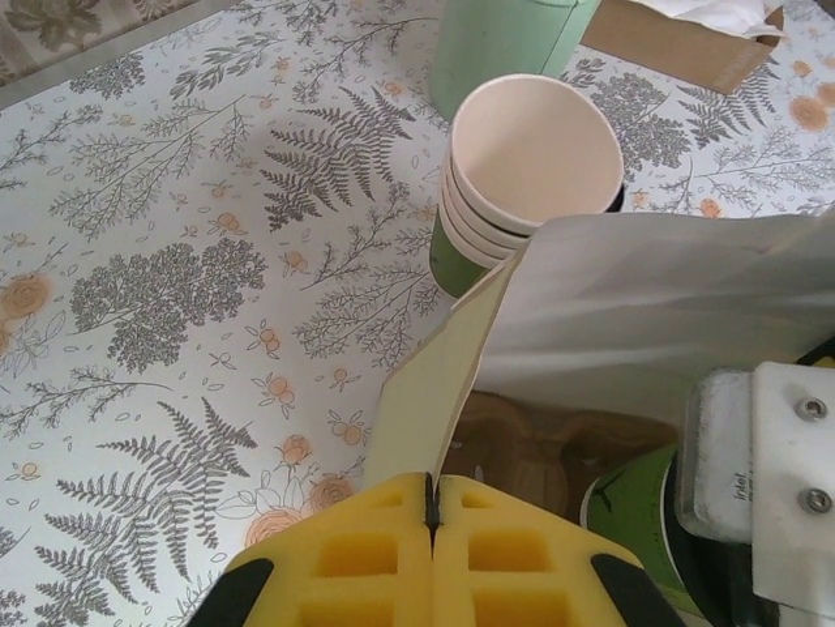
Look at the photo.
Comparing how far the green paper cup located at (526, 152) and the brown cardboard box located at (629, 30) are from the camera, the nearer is the green paper cup.
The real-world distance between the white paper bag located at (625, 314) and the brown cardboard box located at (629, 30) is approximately 38.8 cm.
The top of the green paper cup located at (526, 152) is 15.6 cm above the table.
